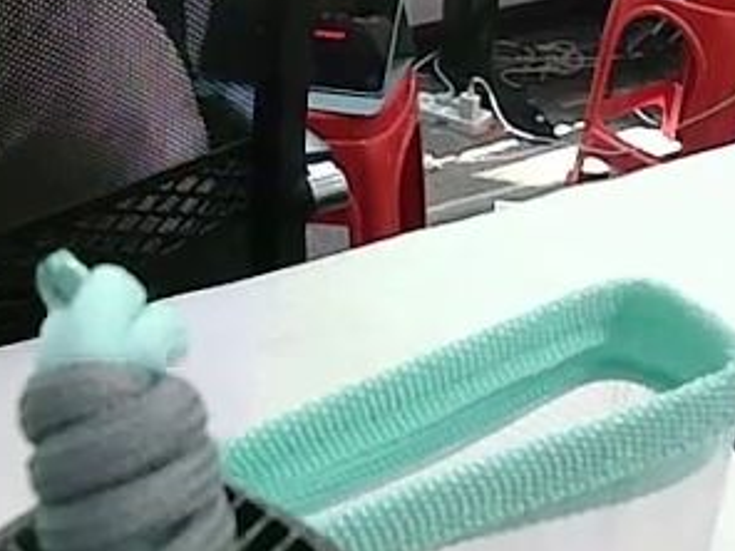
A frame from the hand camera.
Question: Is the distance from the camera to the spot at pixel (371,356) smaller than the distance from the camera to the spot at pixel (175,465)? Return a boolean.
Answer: False

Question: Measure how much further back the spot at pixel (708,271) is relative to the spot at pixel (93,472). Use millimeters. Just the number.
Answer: 391

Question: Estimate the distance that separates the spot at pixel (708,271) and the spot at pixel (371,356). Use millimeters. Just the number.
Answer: 152

